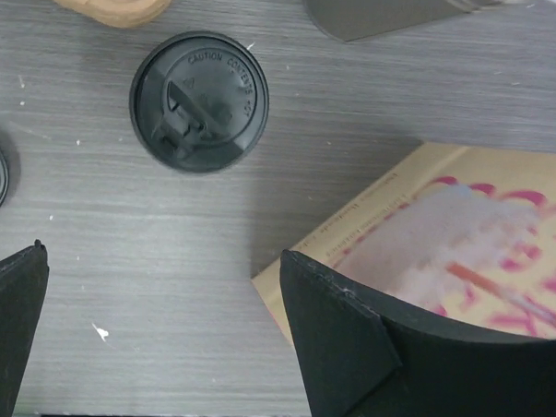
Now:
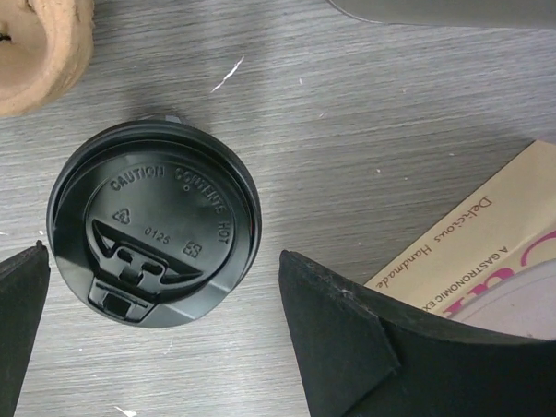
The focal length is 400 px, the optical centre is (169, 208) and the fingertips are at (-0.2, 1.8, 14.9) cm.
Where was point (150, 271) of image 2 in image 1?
[194, 128]
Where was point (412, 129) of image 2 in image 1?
[352, 117]
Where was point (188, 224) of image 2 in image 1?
[228, 96]
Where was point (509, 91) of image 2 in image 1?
[412, 105]
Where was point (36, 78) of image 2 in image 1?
out of view
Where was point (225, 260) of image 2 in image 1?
[243, 130]
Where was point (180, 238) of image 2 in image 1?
[221, 104]
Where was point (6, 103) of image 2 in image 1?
[123, 6]
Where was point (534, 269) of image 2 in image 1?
[421, 200]
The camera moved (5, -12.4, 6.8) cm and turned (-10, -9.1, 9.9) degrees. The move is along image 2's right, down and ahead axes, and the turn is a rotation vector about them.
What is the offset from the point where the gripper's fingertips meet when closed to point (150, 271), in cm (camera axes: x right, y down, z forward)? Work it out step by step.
Match in image 1: (194, 128)
Lens distortion: small
With the camera's turn undone = (194, 128) rotated by (10, 9.1, -9.9) degrees = (240, 40)
Shift in y = 40 - 271 = -231 px
Pixels from centre = 40 - 208 = -168 px
Depth = (focal length * move down - pixels from centre * move ahead) / shift = (400 * (-12.4) - (-168) * 6.8) / (-231) = (-4960 - (-1142.4)) / (-231) = -3817.6 / (-231) = 16.5 cm
Right of the camera = (x - centre x) * depth / focal length = (150 - 169) * 16.5 / 400 = -0.8 cm
Down from the camera = (y - centre y) * depth / focal length = (271 - 208) * 16.5 / 400 = 2.6 cm
From the fingertips = (right, down, depth) - fingertips = (-0.8, 2.6, 16.5) - (-0.2, 1.8, 14.9) = (-0.6, 0.8, 1.6) cm
Would closing now pinch that exact spot? maybe
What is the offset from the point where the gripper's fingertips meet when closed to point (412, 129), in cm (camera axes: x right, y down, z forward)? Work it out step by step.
Match in image 1: (352, 117)
Lens distortion: small
With the camera's turn undone = (352, 117) rotated by (10, 9.1, -9.9) degrees = (423, -15)
Shift in y = -15 - 129 = -144 px
Pixels from centre = -15 - 208 = -223 px
Depth = (focal length * move down - pixels from centre * move ahead) / shift = (400 * (-12.4) - (-223) * 6.8) / (-144) = (-4960 - (-1516.4)) / (-144) = -3443.6 / (-144) = 23.9 cm
Right of the camera ~ 14.7 cm
Down from the camera ~ -4.8 cm
From the fingertips = (right, down, depth) - fingertips = (14.7, -4.8, 23.9) - (-0.2, 1.8, 14.9) = (14.9, -6.6, 9.0) cm
Would closing now pinch that exact spot? no
